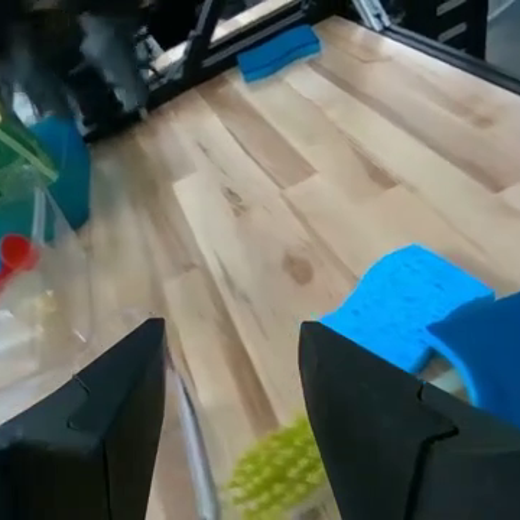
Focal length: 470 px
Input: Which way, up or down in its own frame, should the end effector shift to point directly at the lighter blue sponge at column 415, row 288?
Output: down
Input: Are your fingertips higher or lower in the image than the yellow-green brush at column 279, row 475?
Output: higher
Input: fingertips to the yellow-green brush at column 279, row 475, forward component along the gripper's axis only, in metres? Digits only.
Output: 0.085
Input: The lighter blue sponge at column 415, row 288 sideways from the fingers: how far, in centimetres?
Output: right 13.2
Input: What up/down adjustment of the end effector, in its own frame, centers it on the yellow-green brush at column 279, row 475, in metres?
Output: down 0.121
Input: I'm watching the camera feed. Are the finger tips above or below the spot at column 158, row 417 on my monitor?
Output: above
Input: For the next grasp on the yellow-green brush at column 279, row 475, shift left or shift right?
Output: right
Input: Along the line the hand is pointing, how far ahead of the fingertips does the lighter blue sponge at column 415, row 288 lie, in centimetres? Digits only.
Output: 18.8
